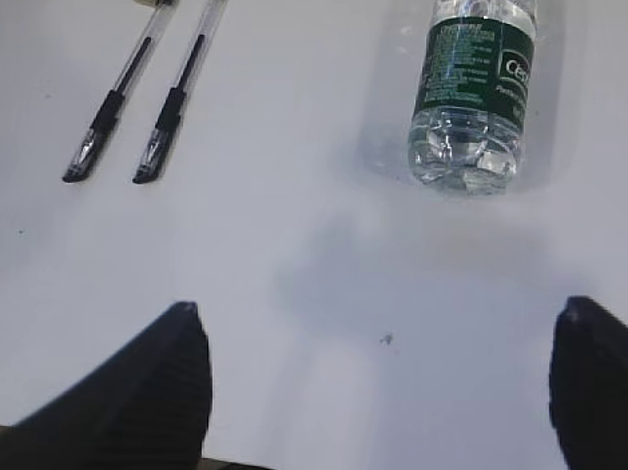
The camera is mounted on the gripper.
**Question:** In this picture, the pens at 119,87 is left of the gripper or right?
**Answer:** Left

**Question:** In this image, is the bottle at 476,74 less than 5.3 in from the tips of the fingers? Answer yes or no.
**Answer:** No

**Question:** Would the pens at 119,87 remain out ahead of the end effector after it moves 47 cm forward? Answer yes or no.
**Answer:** No

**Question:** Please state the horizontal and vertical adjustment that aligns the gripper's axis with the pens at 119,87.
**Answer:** Left: 6.6 in, down: 2.1 in

